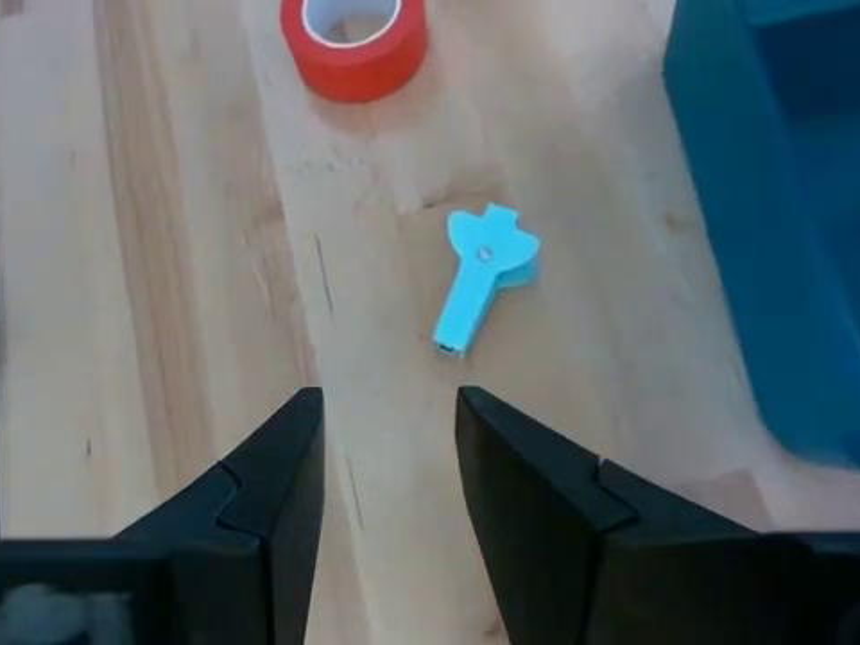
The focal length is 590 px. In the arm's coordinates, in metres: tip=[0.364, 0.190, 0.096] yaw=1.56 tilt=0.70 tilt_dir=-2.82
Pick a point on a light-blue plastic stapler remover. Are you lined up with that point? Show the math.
Light-blue plastic stapler remover: at (497, 248)
Where the gripper would land if lowered vertically: (459, 459)
Error right in the image ~ 0.018 m
Error up in the image ~ 0.069 m
Image right, in the arm's axes = (cos(yaw), sin(yaw)) = (cos(1.56), sin(1.56)) = (0.011, 1.000)
Image up, in the arm's axes = (-sin(yaw), cos(yaw)) = (-1.000, 0.011)
Move = error right * image right + error up * image up = 0.018 * (0.011, 1.000) + 0.069 * (-1.000, 0.011) = (-0.069, 0.019) m
Target = tip + move = (0.364, 0.190) + (-0.069, 0.019) = (0.295, 0.209) m
Length of the move = sqrt((-0.069)**2 + 0.019**2) = 0.072 m
Lined up (within 0.02 m)? 0.072 >= 0.02, so no
